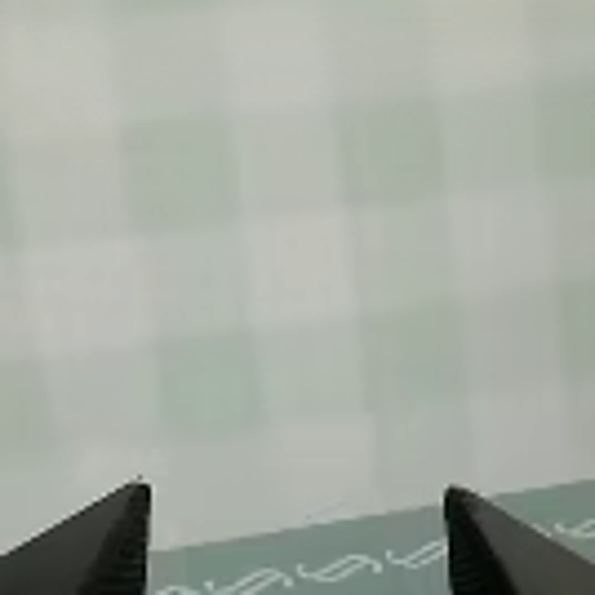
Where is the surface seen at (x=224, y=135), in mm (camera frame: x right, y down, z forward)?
(-26, -58, 389)

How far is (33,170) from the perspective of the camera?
1.243 feet

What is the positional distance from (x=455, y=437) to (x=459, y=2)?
0.163m

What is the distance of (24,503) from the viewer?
383mm

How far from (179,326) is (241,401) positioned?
0.036 metres

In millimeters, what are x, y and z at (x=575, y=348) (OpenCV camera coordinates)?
(108, 20, 414)

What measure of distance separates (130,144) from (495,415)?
17.0 centimetres

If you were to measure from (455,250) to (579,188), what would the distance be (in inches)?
2.17

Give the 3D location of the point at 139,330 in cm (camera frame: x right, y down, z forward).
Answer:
(-5.7, 1.2, 38.7)

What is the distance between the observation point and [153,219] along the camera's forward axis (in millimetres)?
386

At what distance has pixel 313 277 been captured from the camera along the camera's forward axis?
0.397 meters

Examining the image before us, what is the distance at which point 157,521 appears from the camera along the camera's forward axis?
390 mm

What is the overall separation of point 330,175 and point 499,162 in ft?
0.215

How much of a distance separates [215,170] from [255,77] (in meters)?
0.037

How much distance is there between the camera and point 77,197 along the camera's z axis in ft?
1.253

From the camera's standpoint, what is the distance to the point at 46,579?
89mm

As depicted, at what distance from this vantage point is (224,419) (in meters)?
0.393

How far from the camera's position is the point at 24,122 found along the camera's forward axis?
14.87 inches
